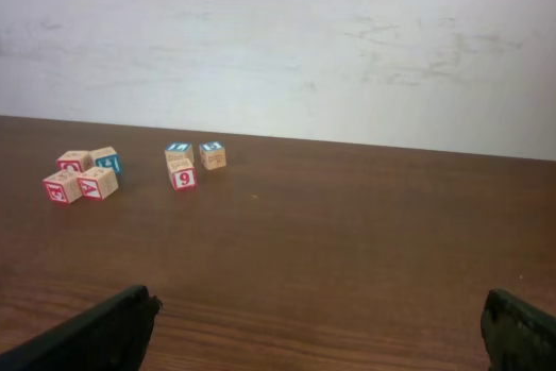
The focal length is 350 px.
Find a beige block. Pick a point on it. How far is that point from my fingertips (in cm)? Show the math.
Where the fingertips would meet: pixel (315, 305), depth ≈ 9.5 cm
Beige block: pixel (62, 188), depth ≈ 41.7 cm
Forward = object depth - fingertip depth = 41.7 - 9.5 = 32.2 cm
Right of the fingertips ≈ -30.9 cm
Down from the fingertips ≈ -2.2 cm
Straight-line distance = √(forward² + right² + down²) = √(32.2² + (-30.9)² + (-2.2)²) = 44.7 cm
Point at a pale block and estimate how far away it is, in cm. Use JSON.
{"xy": [74, 162], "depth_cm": 46.6}
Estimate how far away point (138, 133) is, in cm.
62.7
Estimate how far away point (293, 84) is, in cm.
58.4
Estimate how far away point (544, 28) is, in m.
0.497
